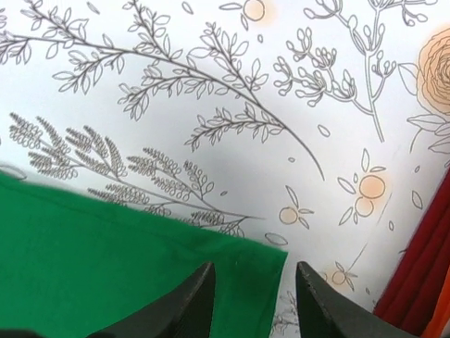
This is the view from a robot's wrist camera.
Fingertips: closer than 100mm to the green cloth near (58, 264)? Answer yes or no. yes
